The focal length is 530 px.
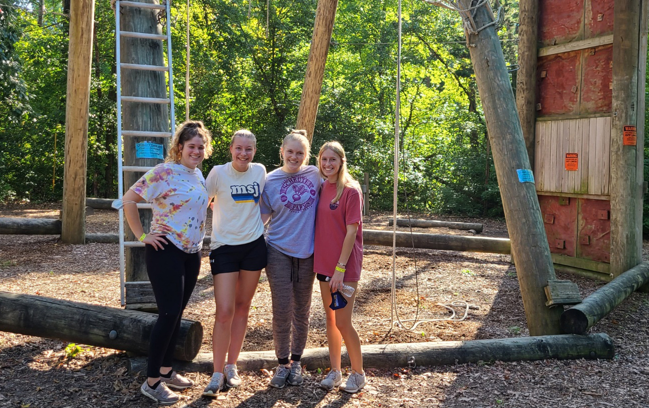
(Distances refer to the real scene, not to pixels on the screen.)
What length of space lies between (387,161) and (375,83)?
10.4ft

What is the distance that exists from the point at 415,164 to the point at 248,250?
51.5ft

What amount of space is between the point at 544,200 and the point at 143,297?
246 inches

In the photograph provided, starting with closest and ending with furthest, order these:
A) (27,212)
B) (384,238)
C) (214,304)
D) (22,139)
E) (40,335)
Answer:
(40,335)
(214,304)
(384,238)
(27,212)
(22,139)

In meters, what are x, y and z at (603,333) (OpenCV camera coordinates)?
(2.37, 1.10, 4.51)

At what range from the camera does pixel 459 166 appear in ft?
54.6

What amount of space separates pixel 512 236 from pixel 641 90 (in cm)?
361

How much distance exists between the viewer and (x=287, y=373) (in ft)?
12.4

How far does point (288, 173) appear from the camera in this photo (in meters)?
3.72

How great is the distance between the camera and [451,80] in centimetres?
2033

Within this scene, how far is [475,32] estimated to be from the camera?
471 centimetres

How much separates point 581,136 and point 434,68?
43.2 ft

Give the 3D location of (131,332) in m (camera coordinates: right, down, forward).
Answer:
(-1.38, 0.92, 3.80)

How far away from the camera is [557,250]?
7.94 metres

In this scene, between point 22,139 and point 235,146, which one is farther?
point 22,139

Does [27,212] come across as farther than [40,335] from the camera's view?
Yes

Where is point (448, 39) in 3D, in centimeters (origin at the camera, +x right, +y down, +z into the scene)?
(424, -560, 1803)

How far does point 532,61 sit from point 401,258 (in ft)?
12.1

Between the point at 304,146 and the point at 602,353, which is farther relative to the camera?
the point at 602,353

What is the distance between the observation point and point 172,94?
173 inches

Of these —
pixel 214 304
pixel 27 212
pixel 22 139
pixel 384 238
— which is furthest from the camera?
pixel 22 139

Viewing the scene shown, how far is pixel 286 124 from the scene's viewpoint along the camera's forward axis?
17.1 metres

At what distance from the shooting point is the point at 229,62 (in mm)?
16985
